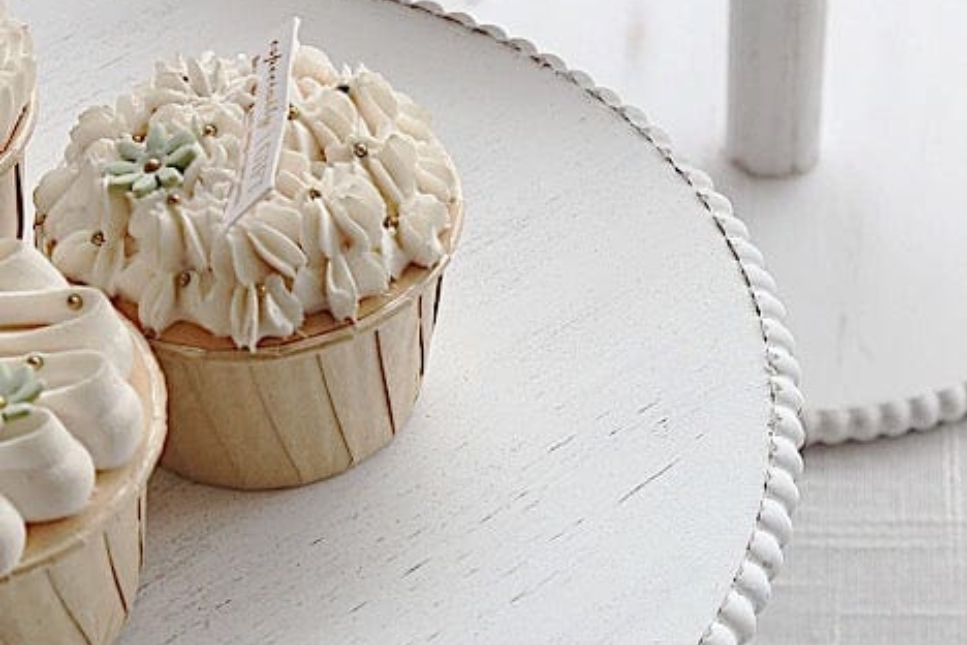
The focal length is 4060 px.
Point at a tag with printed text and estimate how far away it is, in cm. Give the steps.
Position in the image: (265, 125)
Edge pixels: (232, 226), (290, 21)
Span in pixels = sqrt((290 - 232)**2 + (226 - 21)**2) = 213 px
Physical span ~ 3.5 cm
Distance from the camera = focal length * physical span / span in pixels = 4060 * 3.5 / 213 = 66.7 cm
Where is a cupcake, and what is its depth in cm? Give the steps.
Position in the image: (275, 275)
Edge pixels: (160, 69), (370, 453)
Span in pixels = sqrt((370 - 160)**2 + (453 - 69)**2) = 438 px
Physical span ~ 7.2 cm
Distance from the camera = focal length * physical span / span in pixels = 4060 * 7.2 / 438 = 66.7 cm
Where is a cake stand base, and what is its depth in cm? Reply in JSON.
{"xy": [906, 172], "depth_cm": 98.1}
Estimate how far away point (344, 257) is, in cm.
66.6
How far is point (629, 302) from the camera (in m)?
0.70
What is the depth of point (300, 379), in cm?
66.2
